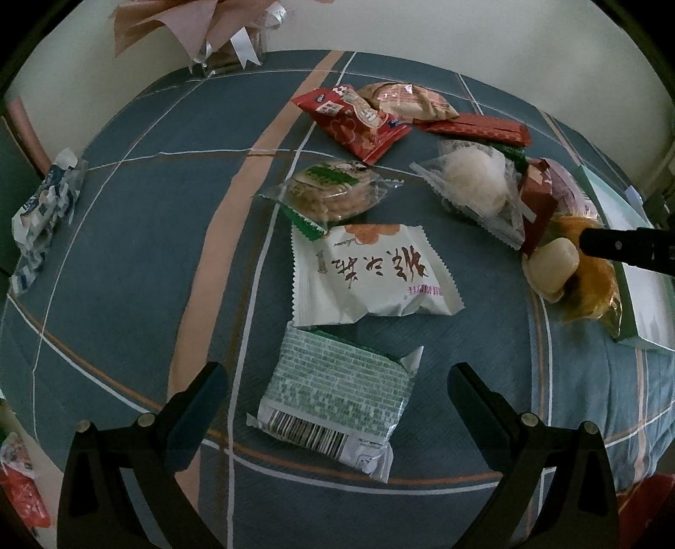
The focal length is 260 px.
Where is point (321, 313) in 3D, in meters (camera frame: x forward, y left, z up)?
(0.123, 0.007, -0.011)

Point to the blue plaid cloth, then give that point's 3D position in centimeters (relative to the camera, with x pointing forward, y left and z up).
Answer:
[127, 254], at (15.3, 16.4, 2.9)

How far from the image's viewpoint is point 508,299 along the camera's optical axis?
14.8 centimetres

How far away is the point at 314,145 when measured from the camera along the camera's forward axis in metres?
0.197

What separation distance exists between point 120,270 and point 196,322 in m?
0.090

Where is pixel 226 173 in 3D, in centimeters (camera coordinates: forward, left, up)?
(18.4, 9.0, 9.5)

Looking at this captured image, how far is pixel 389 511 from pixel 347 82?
16.78 inches

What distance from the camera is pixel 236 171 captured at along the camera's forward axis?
18.4 cm

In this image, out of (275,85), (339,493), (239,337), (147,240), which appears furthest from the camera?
(275,85)

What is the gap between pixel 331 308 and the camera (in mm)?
125

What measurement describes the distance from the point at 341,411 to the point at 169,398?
10.1 cm

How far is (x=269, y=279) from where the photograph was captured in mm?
147

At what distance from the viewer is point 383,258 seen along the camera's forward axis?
13.3 cm

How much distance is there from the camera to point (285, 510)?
0.096m

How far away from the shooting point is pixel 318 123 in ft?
0.636

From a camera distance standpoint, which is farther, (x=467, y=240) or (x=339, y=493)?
(x=467, y=240)

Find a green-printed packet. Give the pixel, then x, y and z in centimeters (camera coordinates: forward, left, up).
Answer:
[338,401], at (9.9, -0.1, -4.5)

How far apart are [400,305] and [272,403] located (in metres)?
0.076

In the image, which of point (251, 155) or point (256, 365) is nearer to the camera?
point (256, 365)
